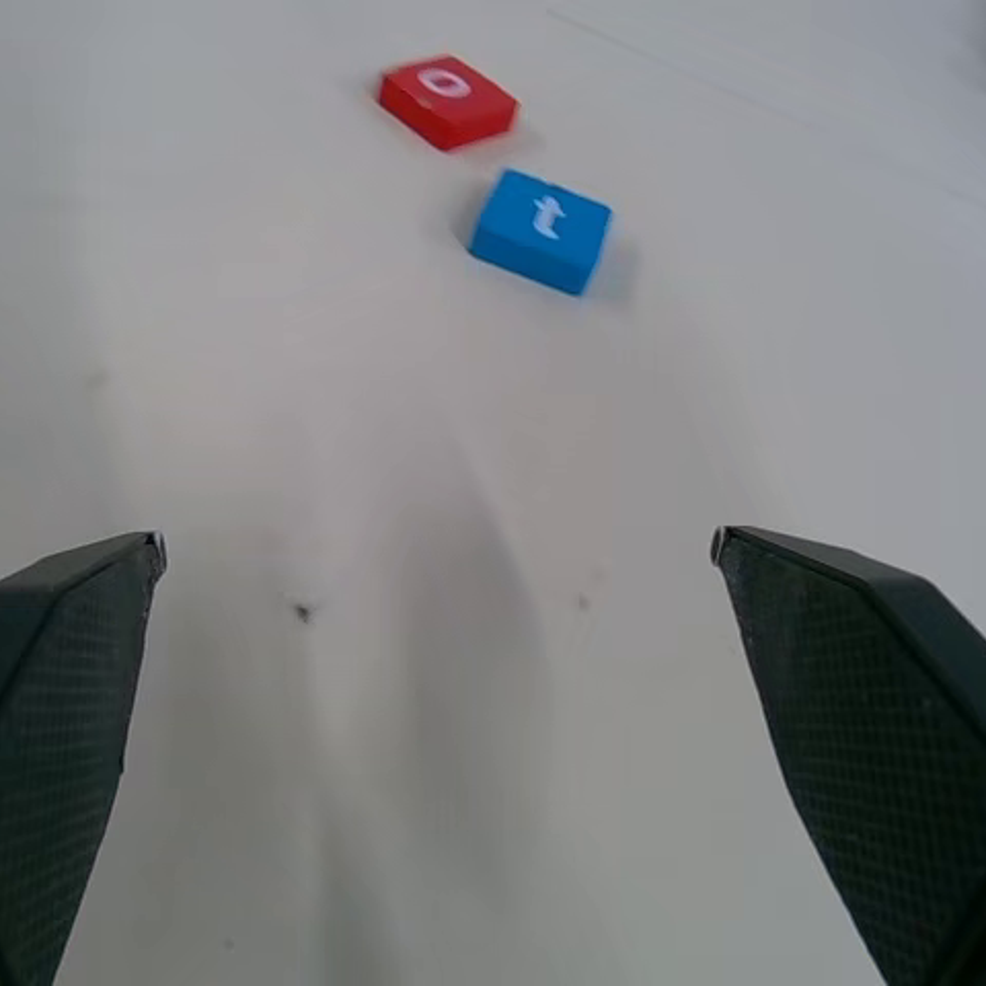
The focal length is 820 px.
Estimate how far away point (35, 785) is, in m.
0.068
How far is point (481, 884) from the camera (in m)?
0.128
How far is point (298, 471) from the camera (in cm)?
17.0
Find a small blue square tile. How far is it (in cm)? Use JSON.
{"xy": [541, 231], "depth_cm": 22.2}
